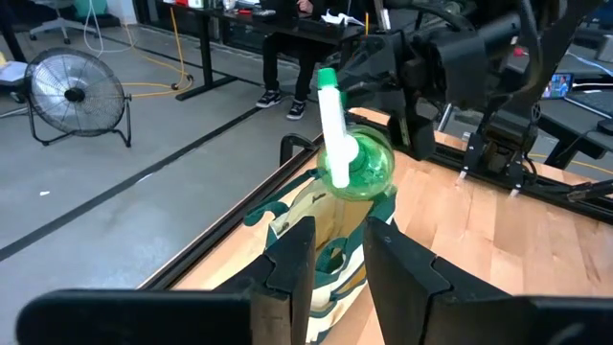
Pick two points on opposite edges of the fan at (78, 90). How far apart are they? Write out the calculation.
Physical size ≈ 53.6 cm
Endpoints: (78, 51), (78, 135)
Size in the image = 135 - 51 = 84 px
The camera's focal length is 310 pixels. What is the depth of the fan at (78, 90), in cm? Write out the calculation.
Depth = focal length × physical size / size in the image = 310 × 53.6 / 84 = 197.8 cm
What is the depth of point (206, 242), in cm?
46.6
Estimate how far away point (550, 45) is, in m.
0.518
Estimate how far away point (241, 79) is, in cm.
343.1
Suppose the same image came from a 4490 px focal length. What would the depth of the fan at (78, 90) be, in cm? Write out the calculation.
Depth = focal length × physical size / size in the image = 4490 × 53.6 / 84 = 2865.0 cm
